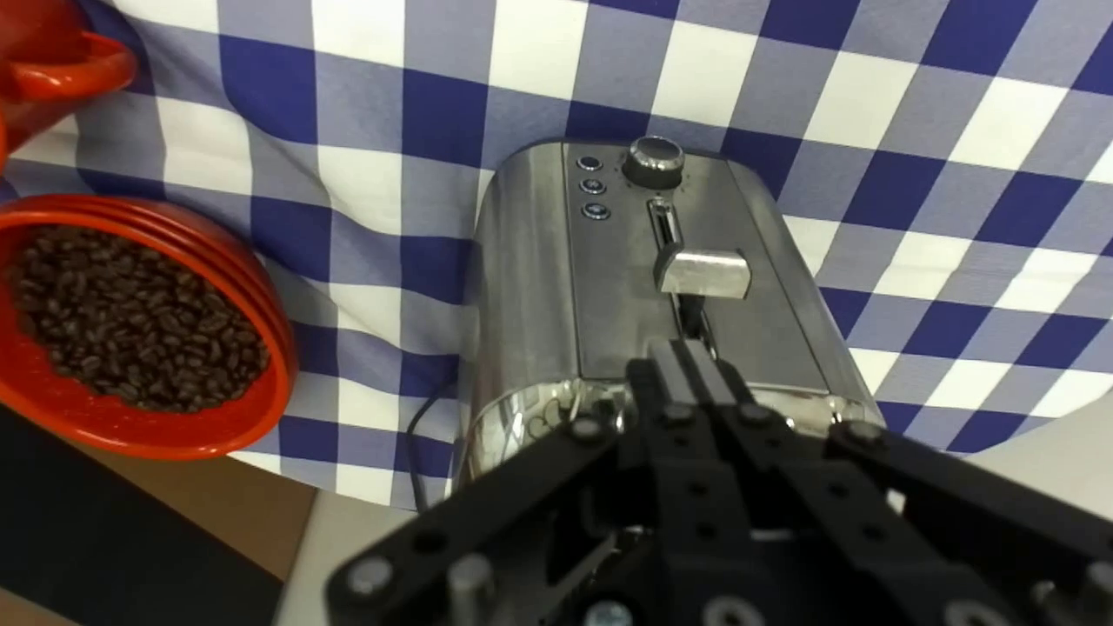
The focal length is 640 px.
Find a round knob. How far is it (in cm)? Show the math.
Location: (655, 162)
Opposite edges: (627, 155), (682, 170)
Size in the image = √((682 − 627)² + (170 − 155)²) = 57 px
True size ≈ 2.5 cm
Distance from the camera = focal length × true size / size in the image = 640 × 2.5 / 57 = 28.1 cm
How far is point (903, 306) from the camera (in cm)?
39.9
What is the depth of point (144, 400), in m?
0.364
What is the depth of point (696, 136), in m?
0.328
